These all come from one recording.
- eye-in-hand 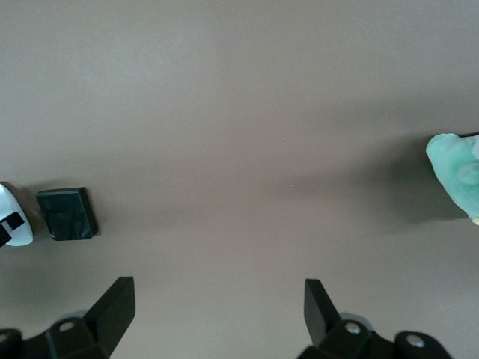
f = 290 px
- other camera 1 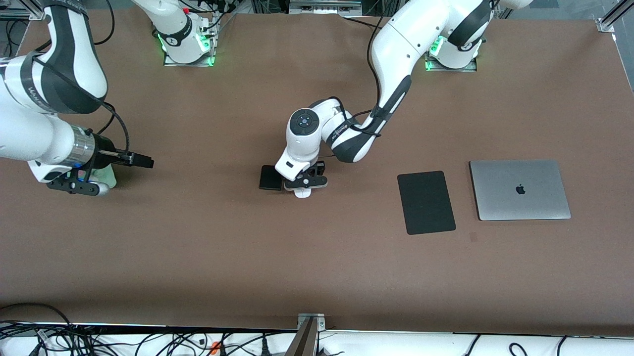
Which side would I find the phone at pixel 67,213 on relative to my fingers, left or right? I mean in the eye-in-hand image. left
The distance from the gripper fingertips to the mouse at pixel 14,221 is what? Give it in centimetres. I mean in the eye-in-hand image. 44.4
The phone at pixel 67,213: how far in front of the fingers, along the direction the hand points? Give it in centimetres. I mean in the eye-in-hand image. 28.3
